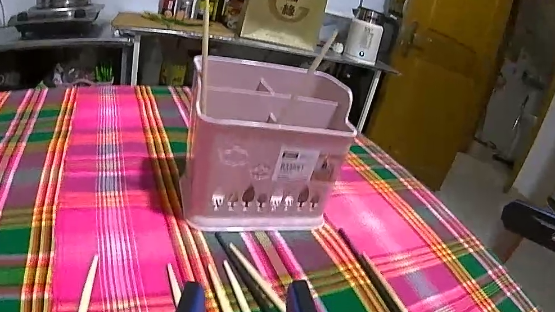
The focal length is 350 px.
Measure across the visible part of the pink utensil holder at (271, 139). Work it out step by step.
True size: about 17.1 cm
Edge pixels: (260, 229), (279, 65)
Apparent size = sqrt((279 - 260)^2 + (229 - 65)^2) = 165 px
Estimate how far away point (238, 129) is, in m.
0.272
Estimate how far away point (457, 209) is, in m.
1.978
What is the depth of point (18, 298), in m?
0.214
